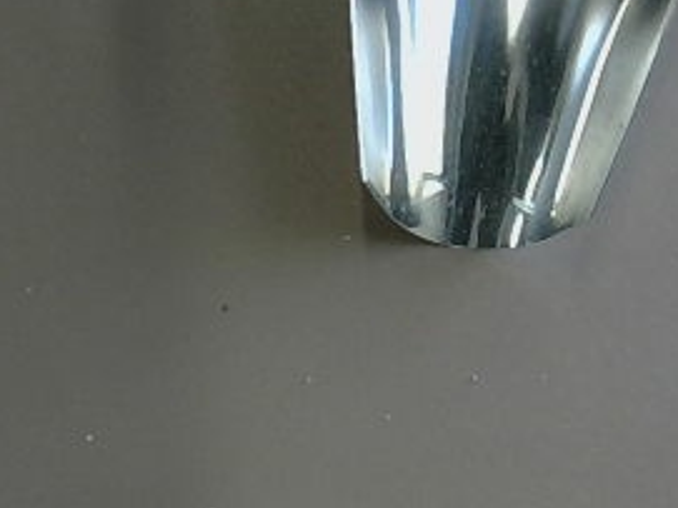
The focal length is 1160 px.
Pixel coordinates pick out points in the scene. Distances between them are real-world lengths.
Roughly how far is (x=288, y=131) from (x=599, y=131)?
9.2 cm

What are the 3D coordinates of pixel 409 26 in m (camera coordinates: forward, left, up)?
(0.335, -0.020, 0.064)

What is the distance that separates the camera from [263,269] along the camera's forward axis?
35.2 cm

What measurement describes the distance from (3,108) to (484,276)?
0.154m

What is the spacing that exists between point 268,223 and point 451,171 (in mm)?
57

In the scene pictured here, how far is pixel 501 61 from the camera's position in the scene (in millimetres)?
336

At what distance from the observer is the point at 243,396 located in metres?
0.348

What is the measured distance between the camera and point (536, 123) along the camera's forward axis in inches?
13.18

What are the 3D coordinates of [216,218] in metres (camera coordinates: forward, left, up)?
(0.353, 0.037, 0.010)

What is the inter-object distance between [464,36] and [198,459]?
14.7cm

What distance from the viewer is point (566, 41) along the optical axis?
334 millimetres

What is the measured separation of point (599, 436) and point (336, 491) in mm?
81

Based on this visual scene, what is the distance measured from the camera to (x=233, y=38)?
35.8 centimetres

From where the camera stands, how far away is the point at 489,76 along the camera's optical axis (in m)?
0.336

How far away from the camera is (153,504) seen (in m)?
0.346

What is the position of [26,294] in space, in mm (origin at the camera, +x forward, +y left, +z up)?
(352, 95, -12)

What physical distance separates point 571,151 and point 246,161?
97 mm

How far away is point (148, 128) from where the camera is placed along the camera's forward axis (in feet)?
1.166
